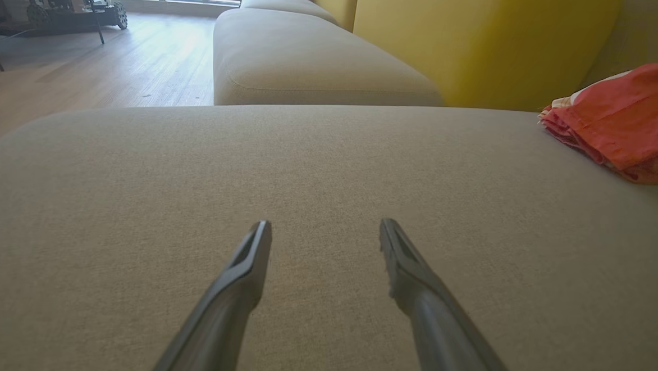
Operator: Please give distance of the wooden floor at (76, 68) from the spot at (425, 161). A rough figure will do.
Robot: 2035 mm
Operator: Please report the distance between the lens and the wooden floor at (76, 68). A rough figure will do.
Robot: 1494 mm
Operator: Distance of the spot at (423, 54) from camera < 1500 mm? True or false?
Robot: True
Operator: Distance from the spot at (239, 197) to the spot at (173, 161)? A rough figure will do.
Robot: 86 mm
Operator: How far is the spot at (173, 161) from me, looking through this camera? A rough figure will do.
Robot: 255 mm
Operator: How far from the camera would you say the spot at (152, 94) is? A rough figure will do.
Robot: 1356 mm
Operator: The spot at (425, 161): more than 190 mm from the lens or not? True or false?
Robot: True
